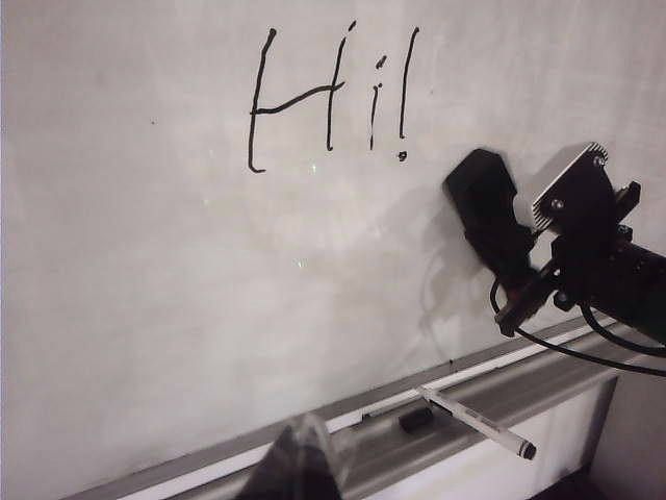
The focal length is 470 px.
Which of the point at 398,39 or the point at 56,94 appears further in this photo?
the point at 398,39

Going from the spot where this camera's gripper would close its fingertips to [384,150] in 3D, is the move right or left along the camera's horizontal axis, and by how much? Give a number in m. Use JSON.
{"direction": "right", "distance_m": 0.043}

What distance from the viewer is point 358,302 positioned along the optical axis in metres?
0.42

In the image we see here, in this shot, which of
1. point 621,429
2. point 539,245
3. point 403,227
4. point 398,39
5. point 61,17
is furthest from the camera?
point 621,429

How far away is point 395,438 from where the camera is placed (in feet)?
1.52

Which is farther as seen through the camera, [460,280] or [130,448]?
[460,280]

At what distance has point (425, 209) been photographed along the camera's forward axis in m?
0.42

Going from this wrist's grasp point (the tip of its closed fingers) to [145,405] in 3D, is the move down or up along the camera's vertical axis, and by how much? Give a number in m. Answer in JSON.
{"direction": "down", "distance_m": 0.077}

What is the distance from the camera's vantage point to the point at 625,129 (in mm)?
510

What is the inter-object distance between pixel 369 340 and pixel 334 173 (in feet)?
0.56

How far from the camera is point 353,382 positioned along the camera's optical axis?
456 mm

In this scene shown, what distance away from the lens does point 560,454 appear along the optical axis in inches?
56.17

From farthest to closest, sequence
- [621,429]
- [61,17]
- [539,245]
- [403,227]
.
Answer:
[621,429] → [539,245] → [403,227] → [61,17]

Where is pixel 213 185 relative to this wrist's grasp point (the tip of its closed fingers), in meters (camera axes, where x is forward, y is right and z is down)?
(0.223, -0.077, -0.082)

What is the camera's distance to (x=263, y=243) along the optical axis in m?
0.35

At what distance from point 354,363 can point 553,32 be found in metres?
0.34

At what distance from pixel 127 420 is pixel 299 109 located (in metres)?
0.26

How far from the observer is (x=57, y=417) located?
32.2cm

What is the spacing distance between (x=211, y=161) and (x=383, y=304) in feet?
0.68

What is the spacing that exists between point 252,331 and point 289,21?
22.6cm

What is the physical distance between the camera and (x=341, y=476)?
42.2 centimetres

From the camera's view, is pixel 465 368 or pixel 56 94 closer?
pixel 56 94

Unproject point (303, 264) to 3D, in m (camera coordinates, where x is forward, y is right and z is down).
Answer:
(0.377, -0.031, 0.010)

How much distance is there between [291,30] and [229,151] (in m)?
0.09

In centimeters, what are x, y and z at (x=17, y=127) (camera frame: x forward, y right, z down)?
(25.4, -17.4, -6.6)

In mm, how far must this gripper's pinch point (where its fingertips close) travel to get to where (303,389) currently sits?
343

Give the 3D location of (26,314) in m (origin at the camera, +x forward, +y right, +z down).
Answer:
(0.290, -0.193, 0.038)
